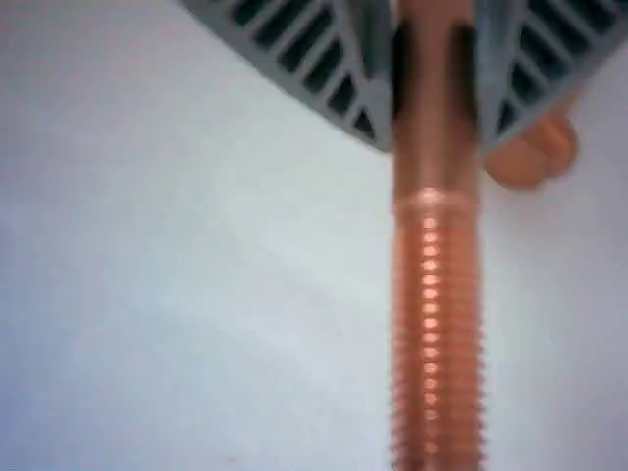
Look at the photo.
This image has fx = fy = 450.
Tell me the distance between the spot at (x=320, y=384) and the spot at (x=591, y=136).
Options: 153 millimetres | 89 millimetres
153 millimetres

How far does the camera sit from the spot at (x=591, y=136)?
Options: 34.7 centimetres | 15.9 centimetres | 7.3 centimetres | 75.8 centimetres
15.9 centimetres

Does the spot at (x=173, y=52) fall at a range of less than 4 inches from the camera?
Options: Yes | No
No

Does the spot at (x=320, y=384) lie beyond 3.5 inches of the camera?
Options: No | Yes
Yes

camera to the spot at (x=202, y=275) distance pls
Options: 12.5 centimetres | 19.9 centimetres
19.9 centimetres

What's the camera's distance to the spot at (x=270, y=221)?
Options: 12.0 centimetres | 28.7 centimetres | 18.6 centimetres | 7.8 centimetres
18.6 centimetres

